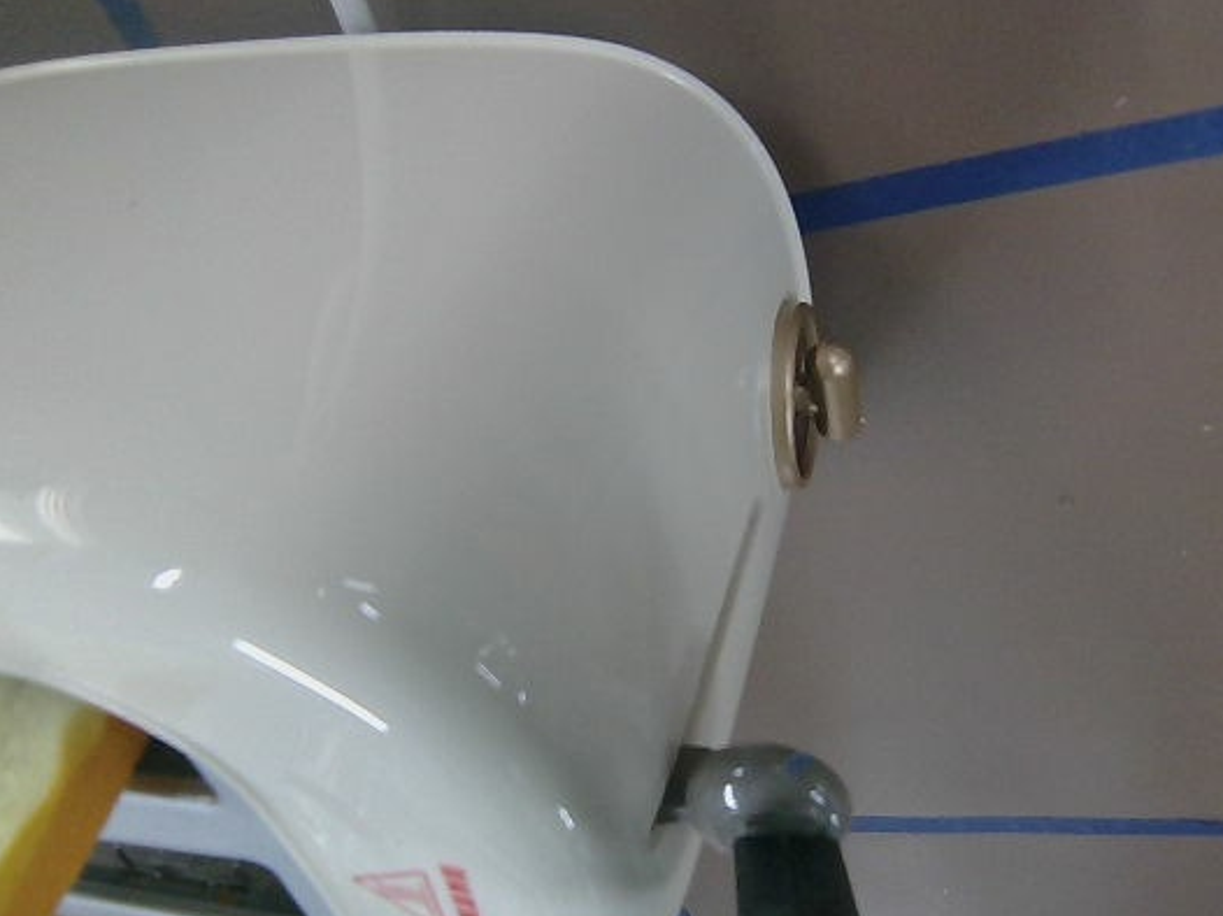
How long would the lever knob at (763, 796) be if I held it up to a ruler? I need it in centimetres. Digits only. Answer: 2
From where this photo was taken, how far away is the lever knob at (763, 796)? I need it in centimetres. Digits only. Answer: 15
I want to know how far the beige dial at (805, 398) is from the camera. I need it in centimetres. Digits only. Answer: 22
